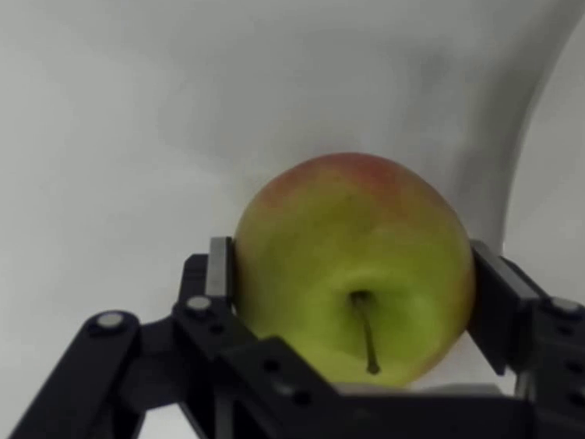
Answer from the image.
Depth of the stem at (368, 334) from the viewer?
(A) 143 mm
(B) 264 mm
A
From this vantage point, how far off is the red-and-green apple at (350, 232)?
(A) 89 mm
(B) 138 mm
B
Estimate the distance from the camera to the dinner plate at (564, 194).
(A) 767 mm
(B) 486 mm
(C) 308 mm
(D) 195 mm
D
